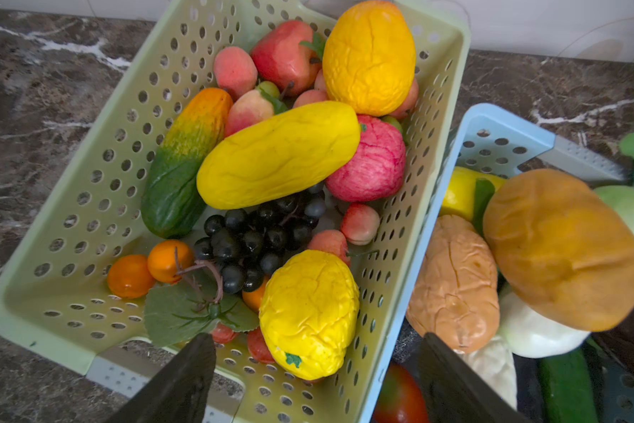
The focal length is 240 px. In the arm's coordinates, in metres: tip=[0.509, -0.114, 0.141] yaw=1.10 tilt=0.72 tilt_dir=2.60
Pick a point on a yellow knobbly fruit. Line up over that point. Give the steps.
Yellow knobbly fruit: pixel (310, 312)
Where the gripper would land: (308, 329)
Gap right in the picture ≈ 0.002 m
Gap up in the picture ≈ 0.008 m
Picture right, in the arm's axes = (cos(yaw), sin(yaw)) = (cos(1.10), sin(1.10)) = (0.454, 0.891)
Picture up, in the arm's axes = (-sin(yaw), cos(yaw)) = (-0.891, 0.454)
Move = gap right × picture right + gap up × picture up = 0.002 × (0.454, 0.891) + 0.008 × (-0.891, 0.454) = (-0.006, 0.005) m
New position = tip + move = (0.509, -0.114) + (-0.006, 0.005) = (0.503, -0.109) m
Length of the move = √((-0.006)² + 0.005²) = 0.008 m
Lined up before the move (within 0.02 m)? 0.008 < 0.02, so yes
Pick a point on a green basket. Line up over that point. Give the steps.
Green basket: pixel (69, 219)
Where the gripper would land: (308, 329)
Gap right in the picture ≈ -0.153 m
Gap up in the picture ≈ 0.060 m
Picture right, in the arm's axes = (cos(yaw), sin(yaw)) = (cos(1.10), sin(1.10)) = (0.454, 0.891)
Picture up, in the arm's axes = (-sin(yaw), cos(yaw)) = (-0.891, 0.454)
Move = gap right × picture right + gap up × picture up = -0.153 × (0.454, 0.891) + 0.060 × (-0.891, 0.454) = (-0.123, -0.109) m
New position = tip + move = (0.509, -0.114) + (-0.123, -0.109) = (0.386, -0.223) m
Length of the move = √((-0.123)² + (-0.109)²) = 0.164 m
Lined up before the move (within 0.02 m)? 0.164 ≥ 0.02, so no
